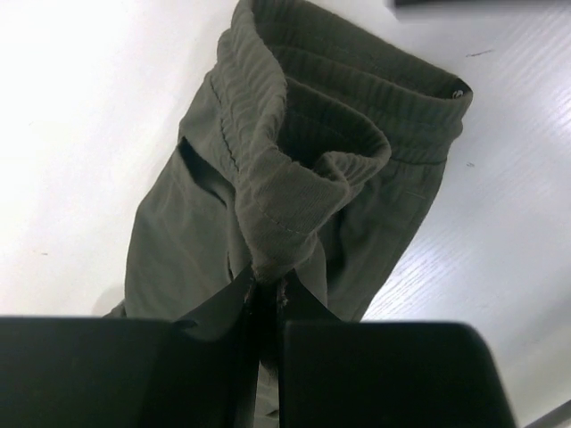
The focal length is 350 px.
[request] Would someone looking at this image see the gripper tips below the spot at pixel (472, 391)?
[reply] No.
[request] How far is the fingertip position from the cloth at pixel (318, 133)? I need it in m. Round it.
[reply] Something like 0.10 meters.
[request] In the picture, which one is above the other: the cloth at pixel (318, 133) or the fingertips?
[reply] The cloth at pixel (318, 133) appears above the fingertips in the picture.
